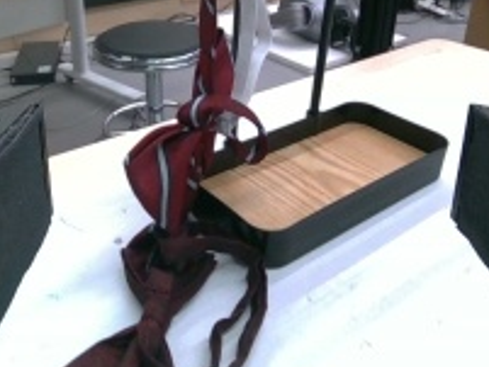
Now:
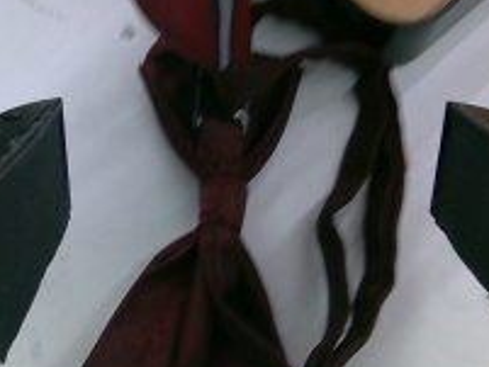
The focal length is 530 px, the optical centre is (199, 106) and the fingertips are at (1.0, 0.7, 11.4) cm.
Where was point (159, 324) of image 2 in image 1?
[105, 363]
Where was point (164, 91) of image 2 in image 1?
[133, 262]
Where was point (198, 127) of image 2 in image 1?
[148, 272]
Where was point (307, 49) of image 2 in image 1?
[214, 241]
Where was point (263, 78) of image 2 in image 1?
[189, 249]
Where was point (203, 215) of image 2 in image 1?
[142, 317]
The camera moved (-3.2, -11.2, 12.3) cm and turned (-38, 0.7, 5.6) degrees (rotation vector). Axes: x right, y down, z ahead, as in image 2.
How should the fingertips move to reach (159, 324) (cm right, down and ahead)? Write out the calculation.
Same point in image 1: (105, 363)
Lens distortion: small
With the camera's turn undone = (105, 363) rotated by (38, -0.7, -5.6) degrees = (113, 0)
Shift in y = 0 - 324 = -324 px
Pixels from centre = 0 - 106 = -106 px
Depth = (focal length * move down - pixels from centre * move ahead) / shift = (530 * (-11.2) - (-106) * 12.3) / (-324) = (-5936 - (-1303.8)) / (-324) = -4632.2 / (-324) = 14.3 cm
Right of the camera = (x - centre x) * depth / focal length = (159 - 199) * 14.3 / 530 = -1.1 cm
Down from the camera = (y - centre y) * depth / focal length = (324 - 106) * 14.3 / 530 = 5.9 cm
From the fingertips = (right, down, depth) - fingertips = (-1.1, 5.9, 14.3) - (1.0, 0.7, 11.4) = (-2.1, 5.2, 2.9) cm
Would closing now pinch that exact spot? no
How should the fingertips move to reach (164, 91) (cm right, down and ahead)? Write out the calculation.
Same point in image 1: (133, 262)
Lens distortion: small
With the camera's turn undone = (133, 262) rotated by (38, -0.7, -5.6) degrees = (122, -97)
Shift in y = -97 - 91 = -188 px
Pixels from centre = -97 - 106 = -203 px
Depth = (focal length * move down - pixels from centre * move ahead) / shift = (530 * (-11.2) - (-203) * 12.3) / (-188) = (-5936 - (-2496.9)) / (-188) = -3439.1 / (-188) = 18.3 cm
Right of the camera = (x - centre x) * depth / focal length = (164 - 199) * 18.3 / 530 = -1.2 cm
Down from the camera = (y - centre y) * depth / focal length = (91 - 106) * 18.3 / 530 = -0.5 cm
From the fingertips = (right, down, depth) - fingertips = (-1.2, -0.5, 18.3) - (1.0, 0.7, 11.4) = (-2.2, -1.2, 6.9) cm
Would closing now pinch that exact spot? no
